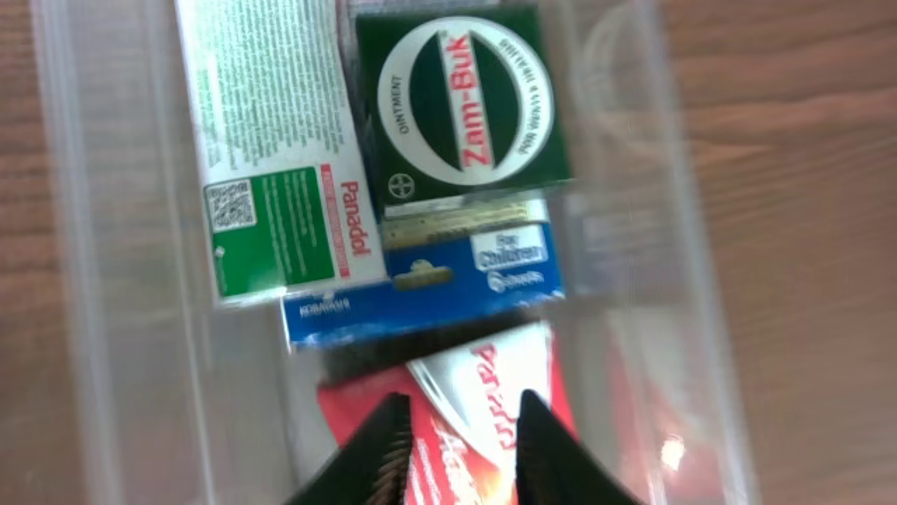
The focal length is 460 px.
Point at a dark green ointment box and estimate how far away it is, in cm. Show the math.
Pixel: (459, 86)
Opposite edges: (373, 117), (552, 90)
Size in pixels = √((552 - 373)² + (117 - 90)²) = 181 px
Actual size ≈ 5.7 cm
Depth = focal length · actual size / size in pixels = 460 · 5.7 / 181 = 14.5 cm
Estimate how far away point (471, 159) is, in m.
0.139
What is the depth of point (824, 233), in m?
0.211
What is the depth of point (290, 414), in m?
0.181
